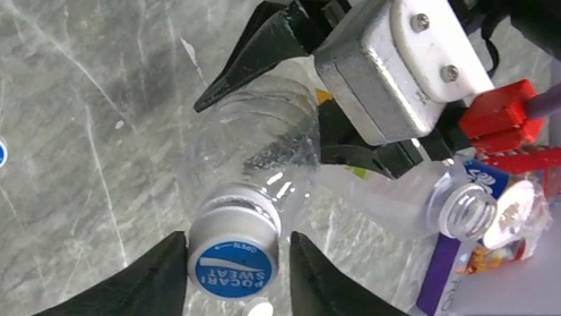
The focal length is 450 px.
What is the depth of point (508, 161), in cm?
67.1
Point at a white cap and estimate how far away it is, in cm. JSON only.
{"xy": [233, 263], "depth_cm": 14.3}
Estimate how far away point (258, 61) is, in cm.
22.5
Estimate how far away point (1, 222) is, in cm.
36.3
